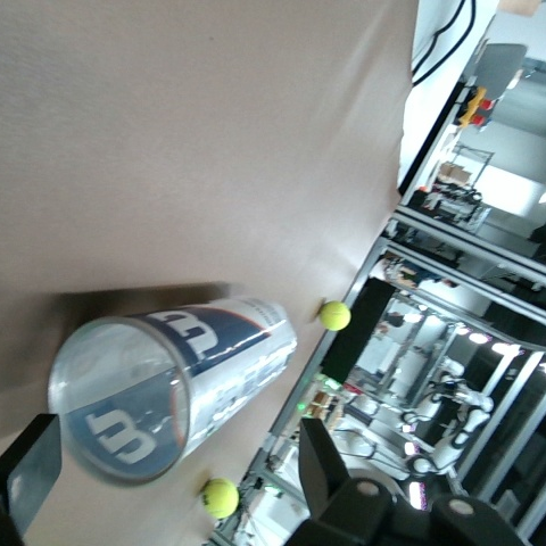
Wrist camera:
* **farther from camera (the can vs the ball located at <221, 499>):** the ball
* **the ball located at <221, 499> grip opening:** 6.6 cm
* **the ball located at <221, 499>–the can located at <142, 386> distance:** 68.0 cm
